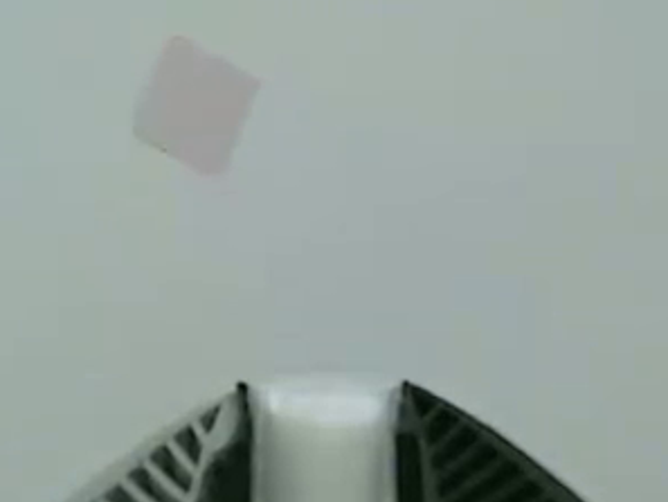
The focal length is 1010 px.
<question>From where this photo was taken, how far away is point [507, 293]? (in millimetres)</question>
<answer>~627 millimetres</answer>
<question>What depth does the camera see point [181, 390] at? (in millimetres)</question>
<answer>~539 millimetres</answer>
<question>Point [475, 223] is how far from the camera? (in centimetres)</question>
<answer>~62.3 centimetres</answer>
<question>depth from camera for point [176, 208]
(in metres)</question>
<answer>~0.527 metres</answer>
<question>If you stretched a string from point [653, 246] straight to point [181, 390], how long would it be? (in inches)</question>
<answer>~11.8 inches</answer>
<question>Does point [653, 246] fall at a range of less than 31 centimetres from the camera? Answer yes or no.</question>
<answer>no</answer>
